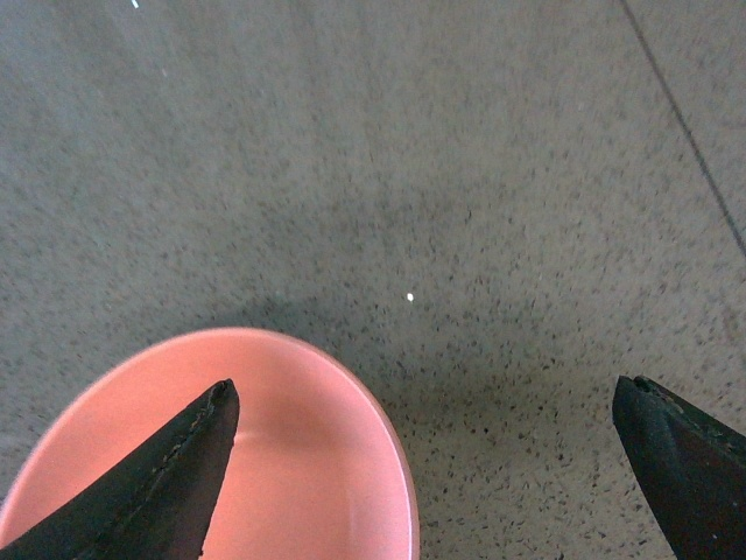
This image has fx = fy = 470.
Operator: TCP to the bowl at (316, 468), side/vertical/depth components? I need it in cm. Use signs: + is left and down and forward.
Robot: [+3.3, +9.9, +5.8]
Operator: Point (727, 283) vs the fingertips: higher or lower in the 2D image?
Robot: higher
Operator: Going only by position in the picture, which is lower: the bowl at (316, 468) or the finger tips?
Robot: the bowl at (316, 468)
